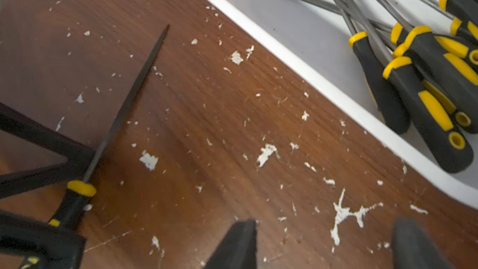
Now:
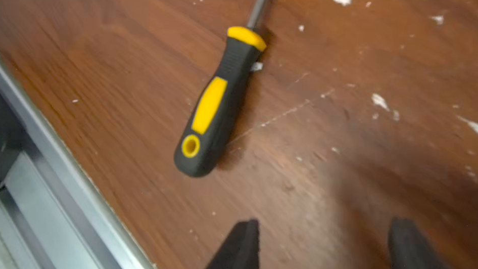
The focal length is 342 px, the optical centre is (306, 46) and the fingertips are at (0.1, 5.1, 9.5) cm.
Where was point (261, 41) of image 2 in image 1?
[93, 190]
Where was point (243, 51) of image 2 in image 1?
[77, 198]
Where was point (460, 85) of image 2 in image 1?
[201, 235]
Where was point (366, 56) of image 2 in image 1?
[154, 209]
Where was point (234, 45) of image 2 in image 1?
[70, 194]
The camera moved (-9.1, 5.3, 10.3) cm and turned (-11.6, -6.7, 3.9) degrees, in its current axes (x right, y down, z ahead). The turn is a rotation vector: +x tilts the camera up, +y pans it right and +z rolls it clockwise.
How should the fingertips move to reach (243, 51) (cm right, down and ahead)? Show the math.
Match in image 1: (77, 198)
Lens distortion: small
Without the rotation = (77, 198) rotated by (11.6, 6.7, -3.9) degrees = (150, 126)
Shift in x = 150 - 243 = -93 px
Pixels from centre = 150 - 306 = -156 px
Depth = (focal length * move right - pixels from centre * move ahead) / shift = (342 * (-9.1) - (-156) * 10.3) / (-93) = (-3112.2 - (-1606.8)) / (-93) = -1505.4 / (-93) = 16.2 cm
Right of the camera = (x - centre x) * depth / focal length = (243 - 306) * 16.2 / 342 = -3.0 cm
Down from the camera = (y - centre y) * depth / focal length = (51 - 46) * 16.2 / 342 = 0.2 cm
From the fingertips = (right, down, depth) - fingertips = (-3.0, 0.2, 16.2) - (0.1, 5.1, 9.5) = (-3.1, -4.9, 6.7) cm
Is that point where the fingertips would close? no
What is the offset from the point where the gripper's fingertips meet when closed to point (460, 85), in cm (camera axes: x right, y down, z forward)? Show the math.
Match in image 1: (201, 235)
Lens distortion: small
Without the rotation = (201, 235) rotated by (11.6, 6.7, -3.9) degrees = (260, 154)
Shift in x = 260 - 460 = -200 px
Pixels from centre = 260 - 306 = -46 px
Depth = (focal length * move right - pixels from centre * move ahead) / shift = (342 * (-9.1) - (-46) * 10.3) / (-200) = (-3112.2 - (-473.8)) / (-200) = -2638.4 / (-200) = 13.2 cm
Right of the camera = (x - centre x) * depth / focal length = (460 - 306) * 13.2 / 342 = 5.9 cm
Down from the camera = (y - centre y) * depth / focal length = (85 - 46) * 13.2 / 342 = 1.5 cm
From the fingertips = (right, down, depth) - fingertips = (5.9, 1.5, 13.2) - (0.1, 5.1, 9.5) = (5.8, -3.6, 3.7) cm
Is that point where the fingertips would close? no
